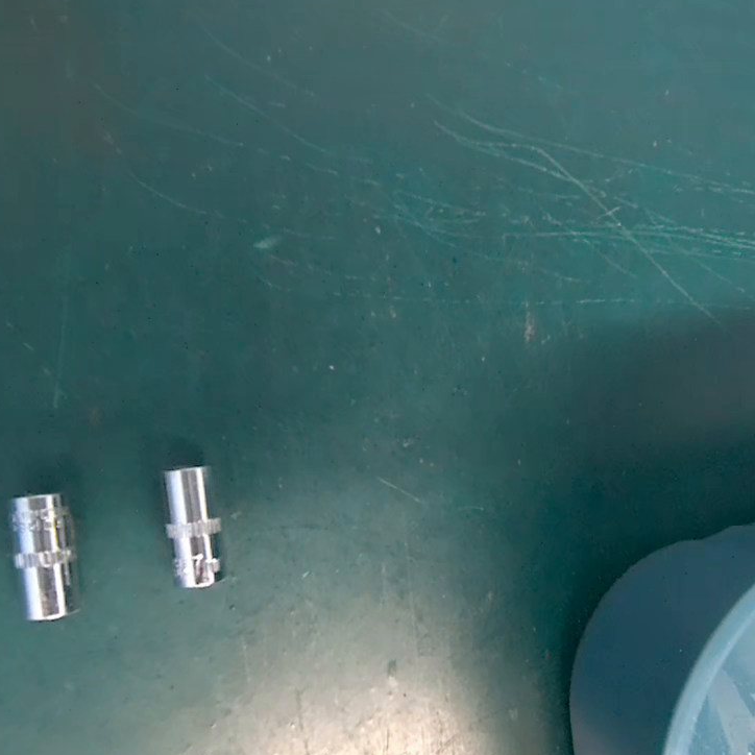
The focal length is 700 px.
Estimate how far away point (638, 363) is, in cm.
19.7
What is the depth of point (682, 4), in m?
0.195
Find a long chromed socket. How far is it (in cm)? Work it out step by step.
Pixel: (190, 519)
Edges: (190, 467), (195, 588)
Span in the image = √((195 − 190)² + (588 − 467)²) = 121 px
Physical span ≈ 2.5 cm
Depth = focal length × physical span / span in the image = 700 × 2.5 / 121 = 14.5 cm
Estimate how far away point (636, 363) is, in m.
0.197
